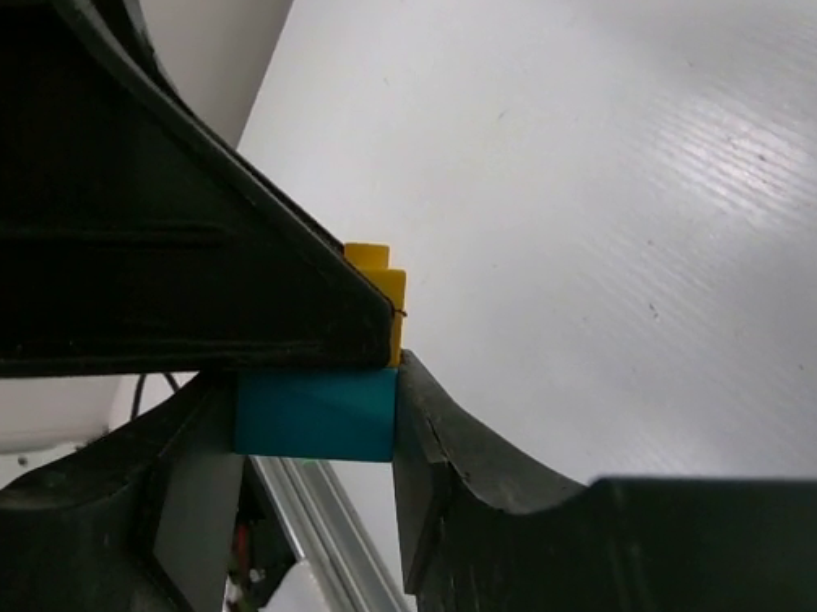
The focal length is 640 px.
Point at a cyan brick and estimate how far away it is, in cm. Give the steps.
Pixel: (314, 413)
Edge pixels: (312, 459), (317, 374)
Apparent size = √((317 − 312)² + (459 − 374)²) = 85 px
True size ≈ 1.7 cm
Depth = focal length × true size / apparent size = 640 × 1.7 / 85 = 12.8 cm
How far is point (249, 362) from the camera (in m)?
0.117
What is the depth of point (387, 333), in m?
0.120
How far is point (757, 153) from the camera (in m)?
0.256
